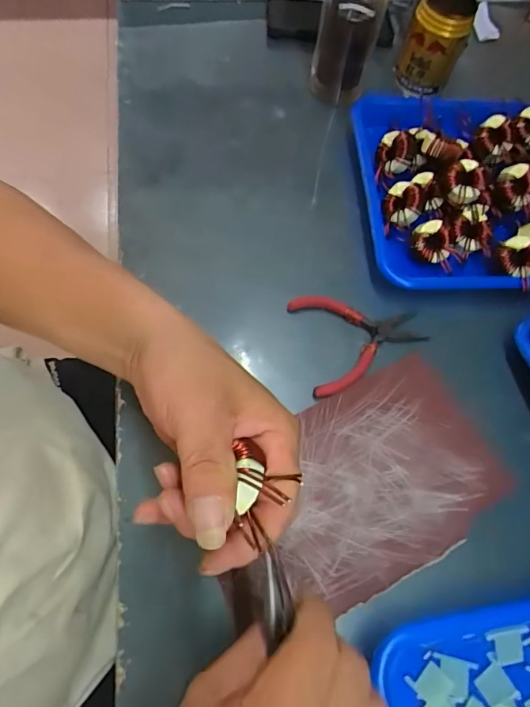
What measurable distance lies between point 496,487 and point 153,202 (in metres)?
0.402

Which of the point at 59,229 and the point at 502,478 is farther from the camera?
the point at 502,478

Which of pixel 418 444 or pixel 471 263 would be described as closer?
pixel 418 444

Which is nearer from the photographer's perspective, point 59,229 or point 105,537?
point 59,229

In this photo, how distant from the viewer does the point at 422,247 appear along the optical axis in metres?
0.420

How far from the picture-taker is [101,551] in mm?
347

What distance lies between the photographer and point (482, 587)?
32.6 centimetres

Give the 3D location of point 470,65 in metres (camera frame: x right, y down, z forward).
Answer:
(0.286, -0.402, 0.624)

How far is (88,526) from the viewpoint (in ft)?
1.093

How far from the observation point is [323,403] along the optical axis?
1.216 feet

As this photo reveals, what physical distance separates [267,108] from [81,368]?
367 mm

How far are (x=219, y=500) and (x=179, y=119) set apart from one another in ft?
1.589

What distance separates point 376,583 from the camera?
317mm

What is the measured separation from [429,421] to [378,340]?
8.0 cm

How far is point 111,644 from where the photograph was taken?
1.186ft

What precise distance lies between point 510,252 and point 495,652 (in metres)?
0.323

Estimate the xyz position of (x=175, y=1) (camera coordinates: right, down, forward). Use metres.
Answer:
(-0.122, -0.478, 0.608)

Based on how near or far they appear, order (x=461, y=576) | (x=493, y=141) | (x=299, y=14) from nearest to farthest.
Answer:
(x=461, y=576)
(x=493, y=141)
(x=299, y=14)

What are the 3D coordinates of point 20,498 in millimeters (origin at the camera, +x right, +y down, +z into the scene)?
(-158, 94, 289)

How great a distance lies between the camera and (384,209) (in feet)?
1.463

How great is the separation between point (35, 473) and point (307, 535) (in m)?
0.196

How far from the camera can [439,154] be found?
0.441 metres

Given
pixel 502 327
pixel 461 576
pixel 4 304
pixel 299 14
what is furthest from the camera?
pixel 299 14
